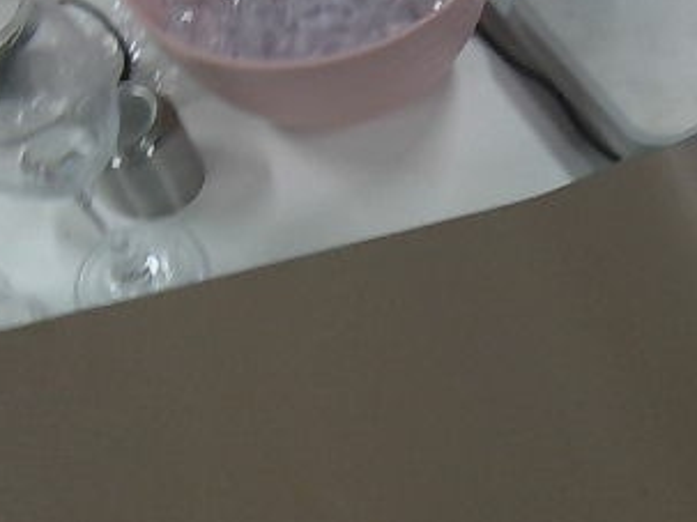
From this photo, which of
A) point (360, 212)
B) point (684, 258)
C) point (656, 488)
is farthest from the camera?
point (360, 212)

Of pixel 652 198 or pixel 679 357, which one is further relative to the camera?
pixel 652 198

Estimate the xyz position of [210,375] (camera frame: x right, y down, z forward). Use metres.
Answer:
(-0.055, 0.047, 0.436)

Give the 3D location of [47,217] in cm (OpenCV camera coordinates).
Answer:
(-16.2, -2.3, 60.3)

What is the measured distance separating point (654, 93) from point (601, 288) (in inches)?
7.58

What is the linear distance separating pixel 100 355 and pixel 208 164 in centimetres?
18.1

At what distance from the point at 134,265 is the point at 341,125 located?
131 mm

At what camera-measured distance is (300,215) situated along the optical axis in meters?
0.58

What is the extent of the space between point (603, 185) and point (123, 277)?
0.838ft

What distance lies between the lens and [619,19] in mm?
614

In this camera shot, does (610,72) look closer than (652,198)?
No

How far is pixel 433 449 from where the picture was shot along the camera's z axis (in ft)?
1.29

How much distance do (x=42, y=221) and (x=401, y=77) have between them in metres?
0.21

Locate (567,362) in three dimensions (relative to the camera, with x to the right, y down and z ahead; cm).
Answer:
(8.4, 3.8, 40.4)

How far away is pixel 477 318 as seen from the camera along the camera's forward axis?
1.393ft

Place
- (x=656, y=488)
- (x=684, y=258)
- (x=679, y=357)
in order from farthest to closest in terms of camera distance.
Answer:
(x=684, y=258), (x=679, y=357), (x=656, y=488)

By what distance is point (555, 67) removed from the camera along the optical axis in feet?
1.95

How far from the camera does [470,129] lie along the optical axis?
593 mm

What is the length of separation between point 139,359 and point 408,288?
0.376 ft

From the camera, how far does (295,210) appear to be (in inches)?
22.87

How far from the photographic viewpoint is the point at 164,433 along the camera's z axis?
16.68 inches

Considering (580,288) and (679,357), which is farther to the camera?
(580,288)

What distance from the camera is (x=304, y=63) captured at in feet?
1.77
